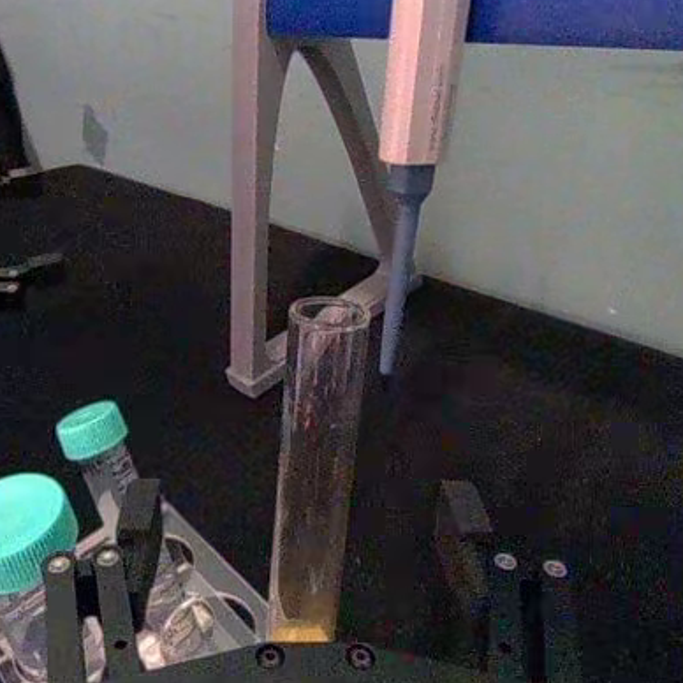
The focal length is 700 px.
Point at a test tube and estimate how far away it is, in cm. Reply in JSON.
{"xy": [317, 477], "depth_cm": 16.7}
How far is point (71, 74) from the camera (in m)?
0.822
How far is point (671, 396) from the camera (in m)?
0.370
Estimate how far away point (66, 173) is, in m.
0.891
